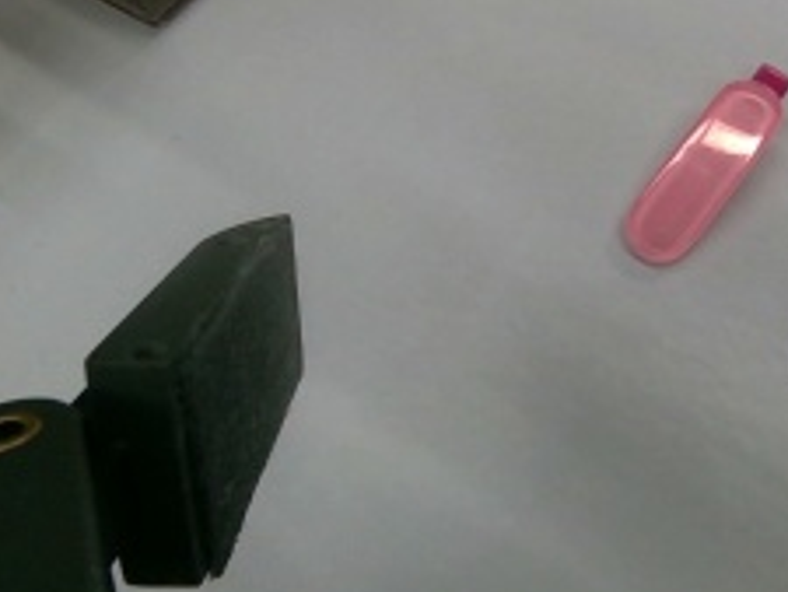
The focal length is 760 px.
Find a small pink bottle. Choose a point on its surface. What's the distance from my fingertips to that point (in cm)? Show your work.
Where the fingertips would meet: pixel (549, 268), depth ≈ 11.2 cm
Small pink bottle: pixel (698, 180), depth ≈ 16.3 cm
Forward = object depth - fingertip depth = 16.3 - 11.2 = 5.1 cm
Right of the fingertips ≈ 3.6 cm
Down from the fingertips ≈ -1.6 cm
Straight-line distance = √(forward² + right² + down²) = √(5.1² + 3.6² + (-1.6)²) = 6.4 cm
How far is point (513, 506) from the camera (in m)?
0.14
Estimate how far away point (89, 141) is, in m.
0.18
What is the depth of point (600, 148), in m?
0.17
